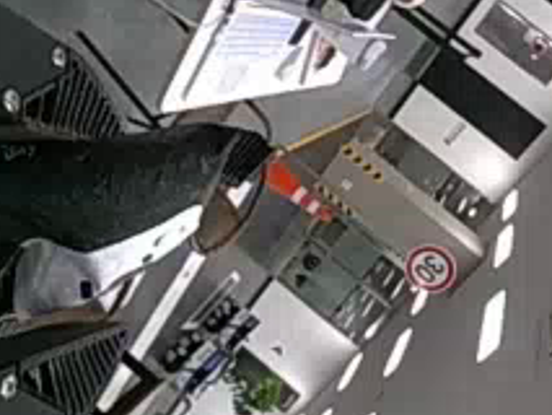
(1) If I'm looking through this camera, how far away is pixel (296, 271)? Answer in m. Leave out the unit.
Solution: 8.94
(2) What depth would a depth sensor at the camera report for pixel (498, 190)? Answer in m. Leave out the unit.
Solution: 8.78
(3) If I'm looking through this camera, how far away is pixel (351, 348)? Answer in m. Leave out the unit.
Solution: 9.74
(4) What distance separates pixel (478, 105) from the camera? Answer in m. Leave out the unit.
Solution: 8.53
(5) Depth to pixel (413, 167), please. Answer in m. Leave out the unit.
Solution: 8.88
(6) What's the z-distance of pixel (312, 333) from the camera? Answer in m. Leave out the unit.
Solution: 9.37
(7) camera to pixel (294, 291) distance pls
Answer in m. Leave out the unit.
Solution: 9.02
